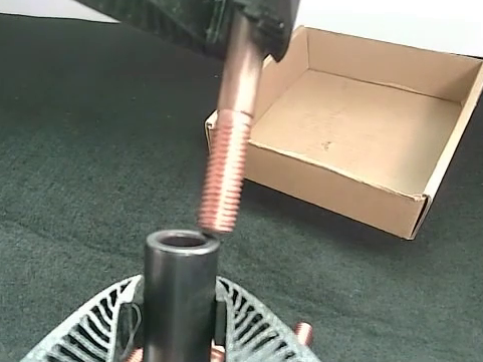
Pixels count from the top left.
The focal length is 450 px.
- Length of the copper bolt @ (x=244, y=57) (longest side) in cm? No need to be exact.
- ~6 centimetres.
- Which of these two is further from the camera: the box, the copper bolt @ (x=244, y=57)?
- The box.
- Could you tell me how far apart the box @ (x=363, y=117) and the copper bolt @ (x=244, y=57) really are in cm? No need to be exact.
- ~27 centimetres.
